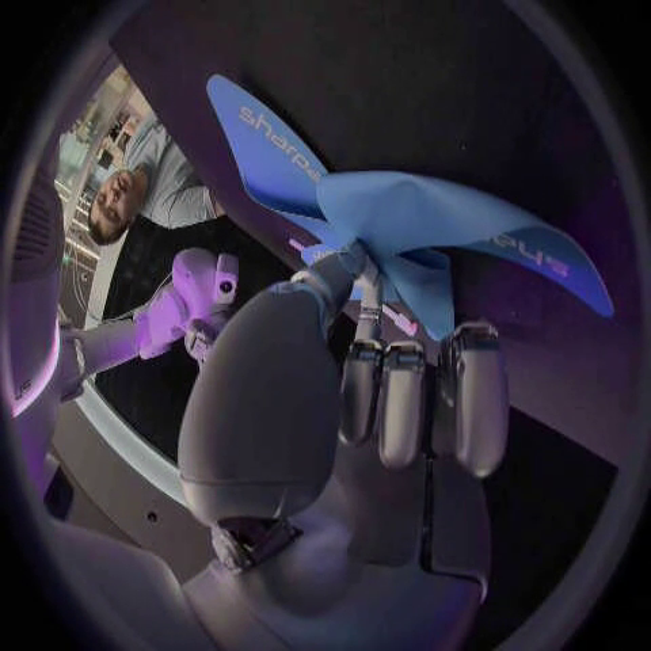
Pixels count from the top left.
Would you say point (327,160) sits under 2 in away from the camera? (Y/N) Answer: N
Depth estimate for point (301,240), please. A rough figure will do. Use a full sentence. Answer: Looking through the camera, point (301,240) is about 11 in away.
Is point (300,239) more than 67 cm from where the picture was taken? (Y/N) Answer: N
